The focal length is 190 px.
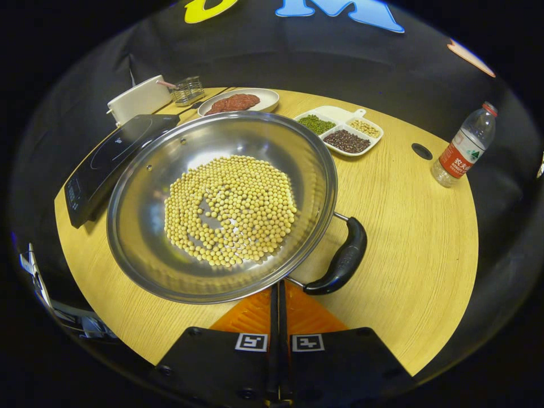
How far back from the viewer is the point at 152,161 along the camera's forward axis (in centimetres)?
22.5

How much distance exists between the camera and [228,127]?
24.2cm

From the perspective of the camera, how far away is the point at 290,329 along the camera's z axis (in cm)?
7.8

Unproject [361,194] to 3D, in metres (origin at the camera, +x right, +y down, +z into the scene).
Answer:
(0.127, -0.016, 0.237)

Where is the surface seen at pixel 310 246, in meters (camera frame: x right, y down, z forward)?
(0.027, 0.034, 0.123)

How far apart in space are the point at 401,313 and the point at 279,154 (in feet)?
0.923

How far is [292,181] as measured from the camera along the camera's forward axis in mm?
221

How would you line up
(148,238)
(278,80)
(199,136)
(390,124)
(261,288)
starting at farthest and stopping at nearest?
1. (278,80)
2. (390,124)
3. (199,136)
4. (148,238)
5. (261,288)

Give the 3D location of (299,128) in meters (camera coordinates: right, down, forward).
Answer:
(0.032, -0.104, 0.201)

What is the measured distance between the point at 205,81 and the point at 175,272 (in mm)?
788

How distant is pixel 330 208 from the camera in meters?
0.136

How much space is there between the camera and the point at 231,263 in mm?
180

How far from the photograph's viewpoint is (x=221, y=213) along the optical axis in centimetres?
21.3

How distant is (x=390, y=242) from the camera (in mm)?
192

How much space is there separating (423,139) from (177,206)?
0.555 meters

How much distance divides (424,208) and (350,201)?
13.3 centimetres

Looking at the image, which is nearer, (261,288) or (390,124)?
(261,288)

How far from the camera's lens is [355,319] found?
0.146 m

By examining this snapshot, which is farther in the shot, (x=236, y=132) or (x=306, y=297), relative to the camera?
(x=236, y=132)

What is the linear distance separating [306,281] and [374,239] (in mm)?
104

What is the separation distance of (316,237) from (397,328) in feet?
0.590

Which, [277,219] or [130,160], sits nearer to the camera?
[277,219]

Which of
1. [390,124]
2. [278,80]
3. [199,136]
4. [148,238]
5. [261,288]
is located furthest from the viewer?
[278,80]
